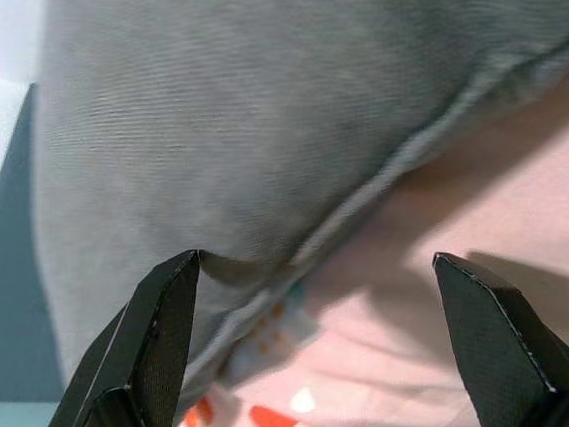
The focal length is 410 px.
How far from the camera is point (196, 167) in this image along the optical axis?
3.57 inches

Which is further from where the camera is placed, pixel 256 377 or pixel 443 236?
pixel 256 377

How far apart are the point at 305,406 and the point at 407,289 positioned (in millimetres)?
74

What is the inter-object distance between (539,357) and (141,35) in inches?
4.19

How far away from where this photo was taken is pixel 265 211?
88 mm

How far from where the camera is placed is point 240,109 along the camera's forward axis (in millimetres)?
79

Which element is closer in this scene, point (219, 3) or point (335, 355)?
point (219, 3)

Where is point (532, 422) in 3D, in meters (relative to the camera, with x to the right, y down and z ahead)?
(0.043, 0.037, 0.071)

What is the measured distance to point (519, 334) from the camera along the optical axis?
0.077 m

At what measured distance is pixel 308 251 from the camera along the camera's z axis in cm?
9.8

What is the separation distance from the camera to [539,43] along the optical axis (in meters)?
0.065

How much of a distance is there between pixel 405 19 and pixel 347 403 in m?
0.148

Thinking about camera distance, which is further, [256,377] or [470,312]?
[256,377]

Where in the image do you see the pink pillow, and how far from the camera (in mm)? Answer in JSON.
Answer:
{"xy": [395, 322], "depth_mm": 146}

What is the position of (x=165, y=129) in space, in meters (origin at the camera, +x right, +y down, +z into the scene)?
(-0.027, -0.019, 0.093)

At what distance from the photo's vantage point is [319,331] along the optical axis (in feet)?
0.534

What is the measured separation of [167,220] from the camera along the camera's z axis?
0.104m
